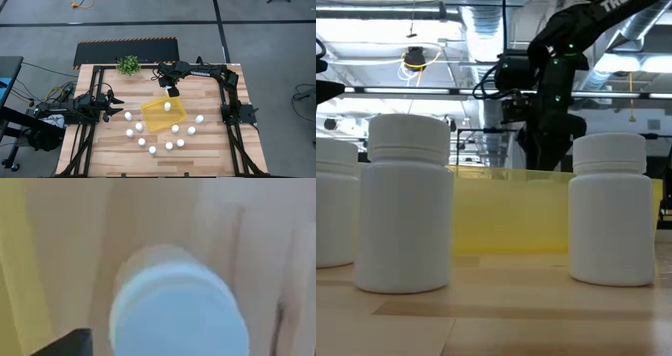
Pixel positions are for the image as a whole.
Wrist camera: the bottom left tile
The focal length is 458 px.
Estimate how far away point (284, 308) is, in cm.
19.2
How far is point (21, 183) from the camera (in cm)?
17.5
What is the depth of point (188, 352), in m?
0.118
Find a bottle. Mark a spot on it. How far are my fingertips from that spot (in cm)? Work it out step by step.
Where the fingertips would meet: at (208, 344), depth ≈ 10.9 cm
Bottle: at (177, 329), depth ≈ 11.7 cm
Ahead = object depth - fingertip depth = 11.7 - 10.9 = 0.8 cm
Right of the fingertips ≈ -0.7 cm
Down from the fingertips ≈ -0.2 cm
Total distance = √(ahead² + right² + down²) = √(0.8² + (-0.7)² + (-0.2)²) = 1.1 cm
